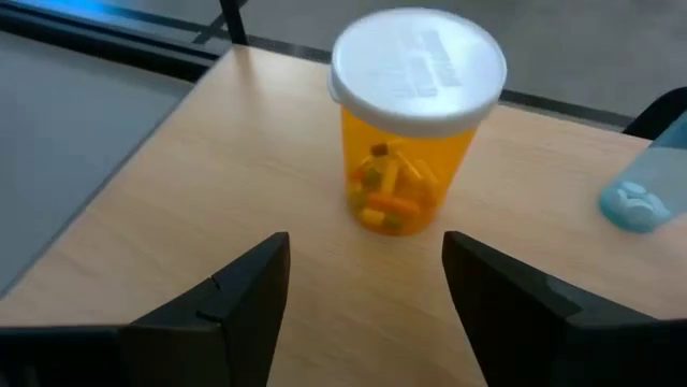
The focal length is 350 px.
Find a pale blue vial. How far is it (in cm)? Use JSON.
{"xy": [643, 194], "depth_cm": 12.6}
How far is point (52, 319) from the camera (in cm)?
12.0
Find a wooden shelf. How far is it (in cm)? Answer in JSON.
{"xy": [193, 184], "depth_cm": 15.0}
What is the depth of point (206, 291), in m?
0.069
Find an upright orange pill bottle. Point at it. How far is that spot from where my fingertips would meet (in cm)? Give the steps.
Where the fingertips would meet: at (375, 250), depth ≈ 10.9 cm
Upright orange pill bottle: at (413, 135), depth ≈ 8.3 cm
Forward = object depth − fingertip depth = 8.3 − 10.9 = -2.6 cm
Right of the fingertips ≈ 0.7 cm
Down from the fingertips ≈ -3.2 cm
Distance = √(forward² + right² + down²) = √((-2.6)² + 0.7² + (-3.2)²) = 4.2 cm
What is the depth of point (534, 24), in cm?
177.7
